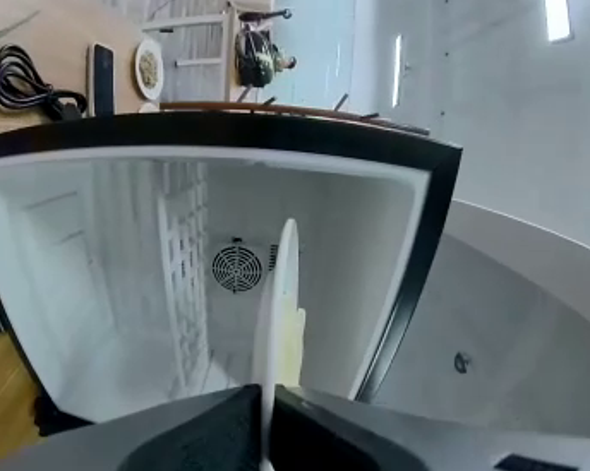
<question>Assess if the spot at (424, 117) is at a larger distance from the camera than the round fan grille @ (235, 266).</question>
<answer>yep</answer>
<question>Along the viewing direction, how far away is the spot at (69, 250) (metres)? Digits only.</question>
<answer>0.301</answer>
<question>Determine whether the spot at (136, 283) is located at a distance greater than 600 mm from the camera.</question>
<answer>nope</answer>
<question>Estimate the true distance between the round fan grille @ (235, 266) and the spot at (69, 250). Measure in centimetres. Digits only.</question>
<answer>26.3</answer>
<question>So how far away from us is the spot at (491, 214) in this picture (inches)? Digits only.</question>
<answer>45.1</answer>
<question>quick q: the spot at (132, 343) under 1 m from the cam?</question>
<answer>yep</answer>
